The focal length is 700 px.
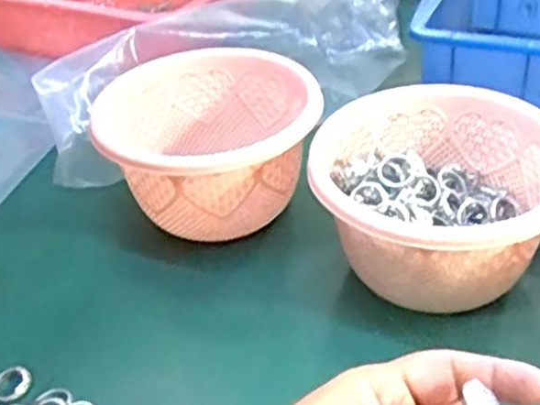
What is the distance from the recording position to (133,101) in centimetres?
51.2

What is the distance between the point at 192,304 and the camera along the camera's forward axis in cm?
44.1

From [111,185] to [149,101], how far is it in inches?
2.88

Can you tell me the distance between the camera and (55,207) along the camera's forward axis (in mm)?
534

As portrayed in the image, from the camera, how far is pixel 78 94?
0.53 meters

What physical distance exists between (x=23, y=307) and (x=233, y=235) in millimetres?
142

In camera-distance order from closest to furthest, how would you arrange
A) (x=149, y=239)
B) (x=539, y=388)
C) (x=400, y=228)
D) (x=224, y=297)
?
1. (x=539, y=388)
2. (x=400, y=228)
3. (x=224, y=297)
4. (x=149, y=239)

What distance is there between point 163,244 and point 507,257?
0.23m

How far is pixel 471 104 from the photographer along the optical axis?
17.74 inches

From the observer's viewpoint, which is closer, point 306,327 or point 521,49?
point 306,327

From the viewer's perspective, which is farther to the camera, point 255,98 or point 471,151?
point 255,98

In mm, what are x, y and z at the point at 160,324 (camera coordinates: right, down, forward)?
(-67, 75, 430)

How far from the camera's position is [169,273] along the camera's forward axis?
1.531 feet

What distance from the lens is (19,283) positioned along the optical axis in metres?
0.47

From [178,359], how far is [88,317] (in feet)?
0.24

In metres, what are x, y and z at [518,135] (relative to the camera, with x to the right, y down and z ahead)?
(0.155, -0.042, 0.433)

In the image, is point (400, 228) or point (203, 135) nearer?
point (400, 228)

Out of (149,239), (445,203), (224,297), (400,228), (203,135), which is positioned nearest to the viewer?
(400,228)

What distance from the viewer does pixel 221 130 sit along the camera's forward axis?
1.792 feet

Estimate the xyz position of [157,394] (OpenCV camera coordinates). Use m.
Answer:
(-0.062, 0.105, 0.387)

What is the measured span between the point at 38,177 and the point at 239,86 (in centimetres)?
17.9

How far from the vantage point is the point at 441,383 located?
27.4cm

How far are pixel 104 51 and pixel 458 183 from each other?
0.29m
